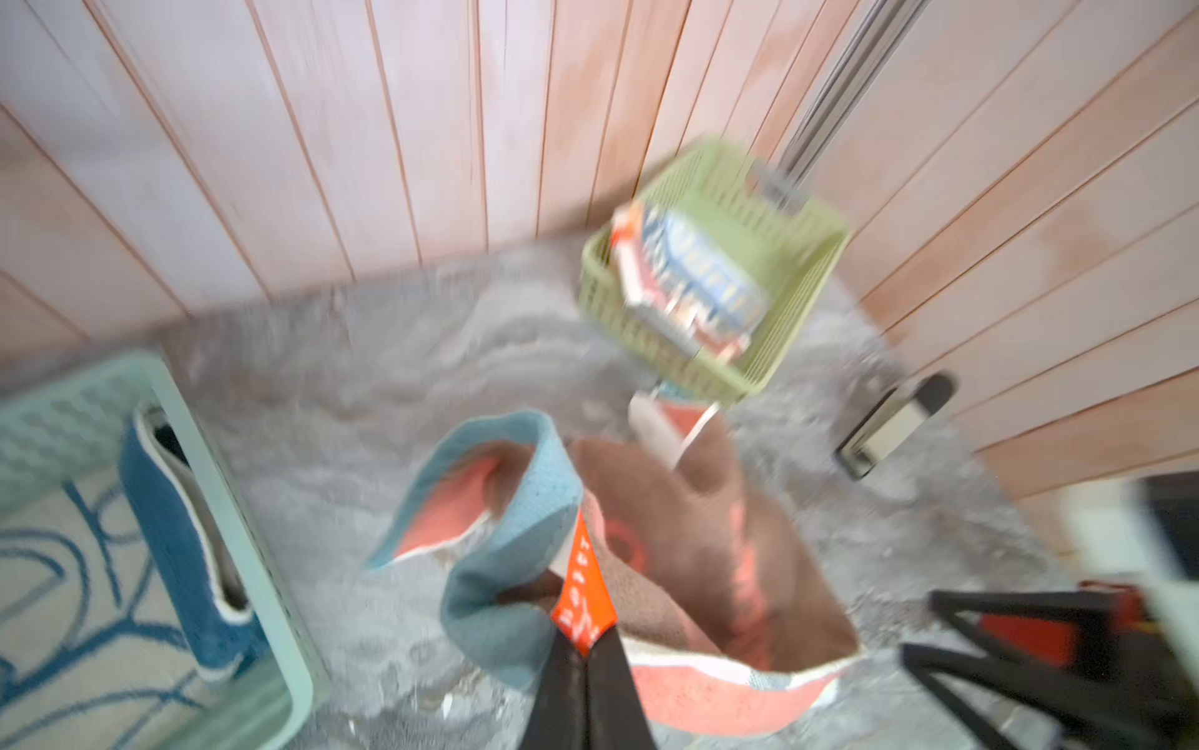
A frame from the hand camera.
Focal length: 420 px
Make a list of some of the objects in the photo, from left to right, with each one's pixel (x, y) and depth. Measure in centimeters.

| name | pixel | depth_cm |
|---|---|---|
| light green plastic basket | [790, 242] | 55.3 |
| black and silver stapler | [902, 410] | 44.9 |

